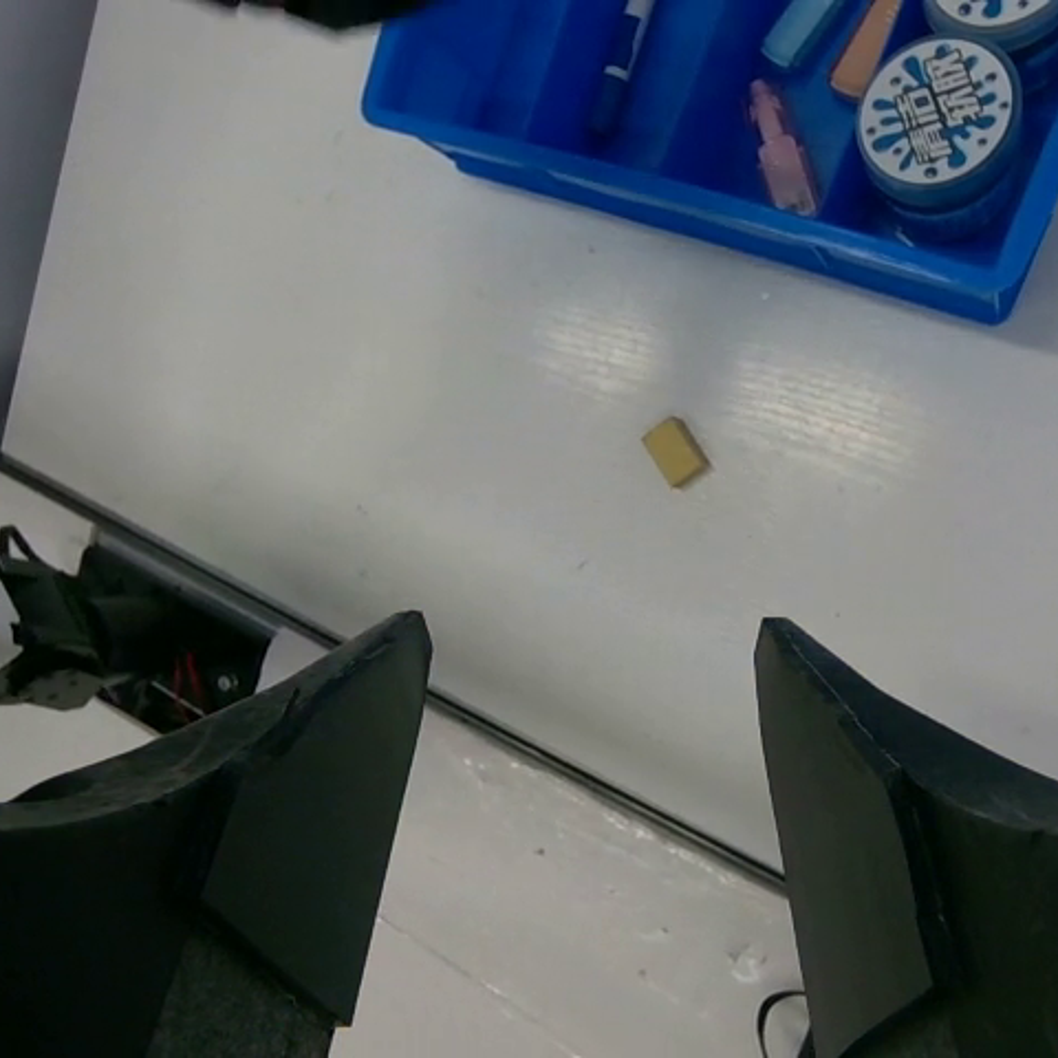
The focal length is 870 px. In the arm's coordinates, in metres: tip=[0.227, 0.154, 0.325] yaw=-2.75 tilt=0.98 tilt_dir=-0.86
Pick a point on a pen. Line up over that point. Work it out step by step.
Pen: at (624, 54)
Where the gripper would land: (880, 581)
Offset right in the image ≈ -0.126 m
Offset up in the image ≈ 0.285 m
Image right, in the arm's axes = (cos(yaw), sin(yaw)) = (cos(-2.75), sin(-2.75)) = (-0.924, -0.382)
Image up, in the arm's axes = (-sin(yaw), cos(yaw)) = (0.382, -0.924)
Move = offset right × image right + offset up × image up = -0.126 × (-0.924, -0.382) + 0.285 × (0.382, -0.924) = (0.225, -0.215) m
New position = tip + move = (0.227, 0.154) + (0.225, -0.215) = (0.452, -0.061) m
Distance to move = √(0.225² + (-0.215)²) = 0.311 m
Lined up before moving (within 0.02 m)? 0.311 ≥ 0.02, so no
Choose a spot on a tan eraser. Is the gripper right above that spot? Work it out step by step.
Tan eraser: at (673, 446)
Where the gripper would land: (880, 581)
Offset right in the image ≈ -0.104 m
Offset up in the image ≈ 0.071 m
Image right, in the arm's axes = (cos(yaw), sin(yaw)) = (cos(-2.75), sin(-2.75)) = (-0.924, -0.382)
Image up, in the arm's axes = (-sin(yaw), cos(yaw)) = (0.382, -0.924)
Move = offset right × image right + offset up × image up = -0.104 × (-0.924, -0.382) + 0.071 × (0.382, -0.924) = (0.123, -0.026) m
New position = tip + move = (0.227, 0.154) + (0.123, -0.026) = (0.350, 0.128) m
Distance to move = √(0.123² + (-0.026)²) = 0.126 m
Lined up (within 0.02 m)? 0.126 ≥ 0.02, so no
